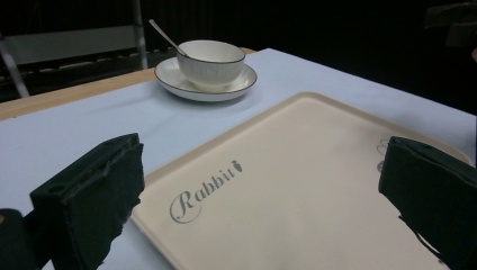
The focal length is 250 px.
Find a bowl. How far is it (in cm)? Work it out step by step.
Pixel: (213, 64)
Edge pixels: (178, 63), (242, 68)
Span in pixels = √((242 - 178)² + (68 - 63)²) = 64 px
Real span ≈ 10.3 cm
Depth = focal length × real span / span in pixels = 250 × 10.3 / 64 = 40.2 cm
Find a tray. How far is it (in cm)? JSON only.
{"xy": [267, 201], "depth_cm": 24.9}
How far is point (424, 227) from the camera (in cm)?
7.3
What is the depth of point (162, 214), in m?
0.224
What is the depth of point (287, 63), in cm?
62.3
